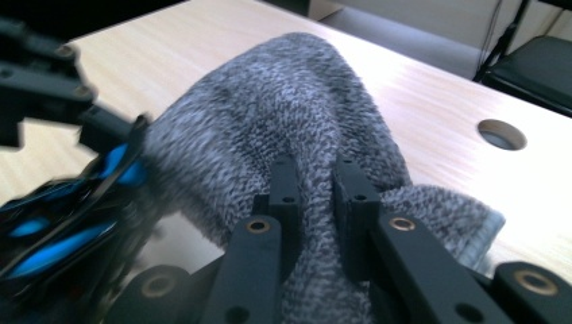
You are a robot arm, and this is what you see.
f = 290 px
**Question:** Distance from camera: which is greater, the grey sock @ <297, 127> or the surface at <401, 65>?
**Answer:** surface at <401, 65>

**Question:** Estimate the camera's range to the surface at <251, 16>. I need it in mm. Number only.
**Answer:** 505

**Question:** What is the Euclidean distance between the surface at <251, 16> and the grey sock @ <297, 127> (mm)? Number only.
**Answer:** 478

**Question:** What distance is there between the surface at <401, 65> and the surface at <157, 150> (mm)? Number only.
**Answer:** 395

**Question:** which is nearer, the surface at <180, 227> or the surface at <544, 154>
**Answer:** surface at <180, 227>

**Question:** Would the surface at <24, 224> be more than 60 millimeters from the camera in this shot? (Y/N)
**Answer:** Y

